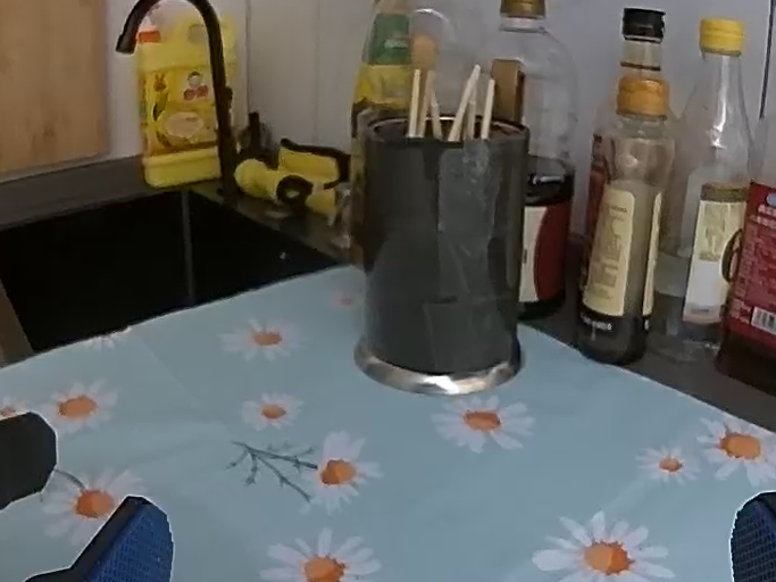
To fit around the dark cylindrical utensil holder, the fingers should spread 4 inches.
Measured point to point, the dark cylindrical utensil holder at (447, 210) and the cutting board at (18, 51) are 28 inches apart.
